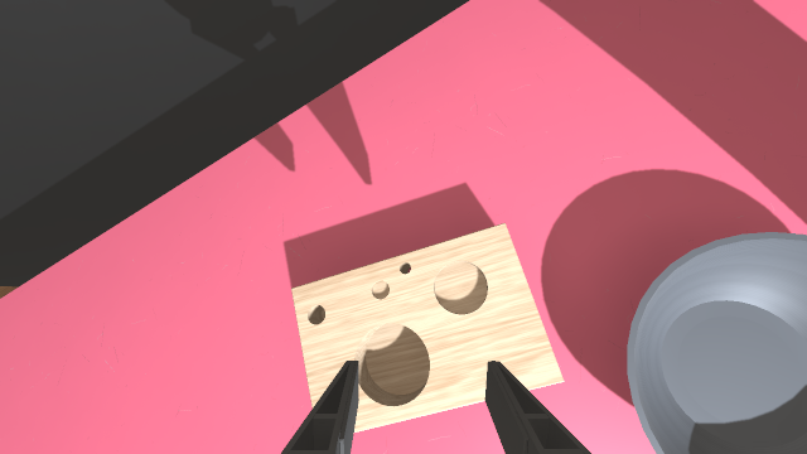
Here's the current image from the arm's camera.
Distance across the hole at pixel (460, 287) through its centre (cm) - 3 centimetres
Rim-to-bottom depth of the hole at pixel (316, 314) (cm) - 2 centimetres
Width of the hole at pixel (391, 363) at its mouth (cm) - 4 centimetres
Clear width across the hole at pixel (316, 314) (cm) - 1 centimetre
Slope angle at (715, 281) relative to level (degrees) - 42 deg
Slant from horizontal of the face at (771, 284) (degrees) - 43 deg
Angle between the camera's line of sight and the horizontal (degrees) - 73 deg
